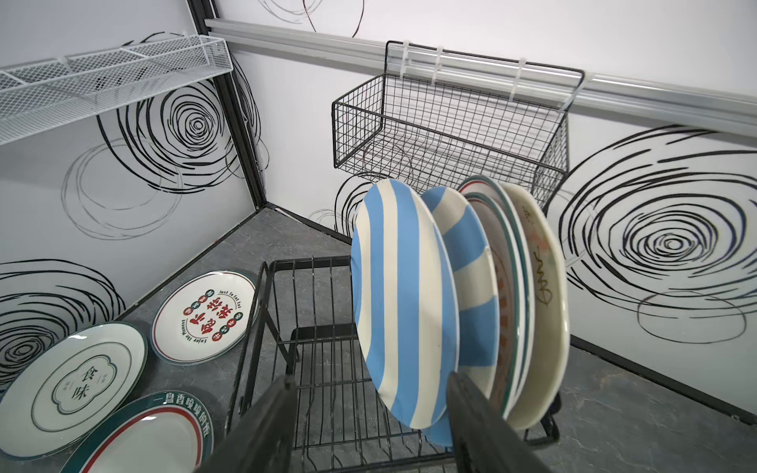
**Along the direction of approach, how far does the racked blue-striped plate located at x=392, y=211 lie ahead of the tips? Report lengths in mm. Roughly is fine. Spell it out.**
one hundred twenty-six millimetres

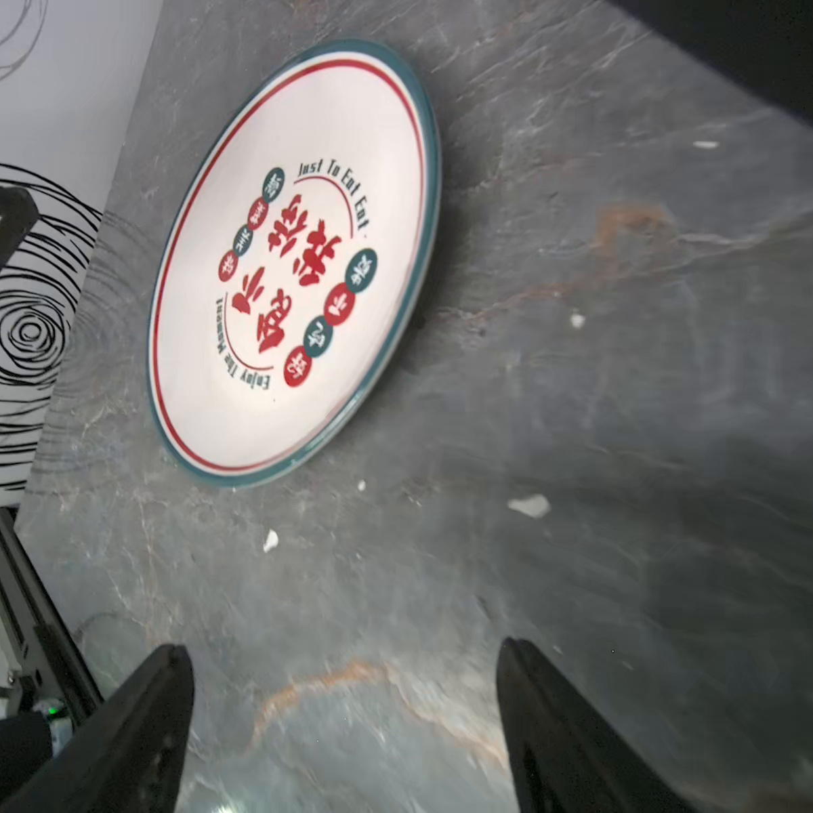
**Along the direction of approach, how far does the red-character plate located at x=291, y=272 lie ahead of the tips? Report lengths in mm. Roughly is fine. Spell it out.**
one hundred sixty-eight millimetres

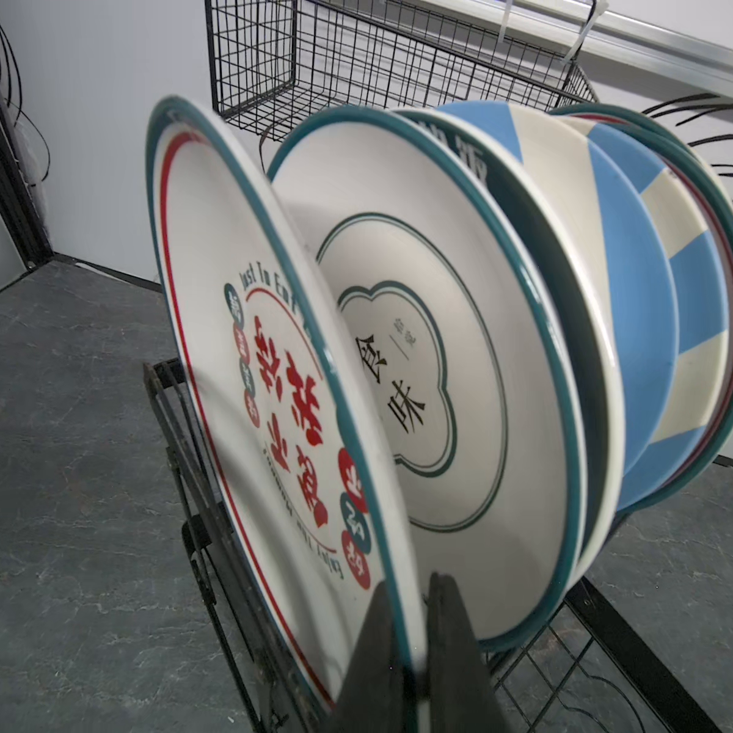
**Along the direction of approach, how far does the teal-rimmed plate located at x=436, y=286 lie ahead of the tips? Report lengths in mm. Roughly is fine. Spell it out.**
sixty millimetres

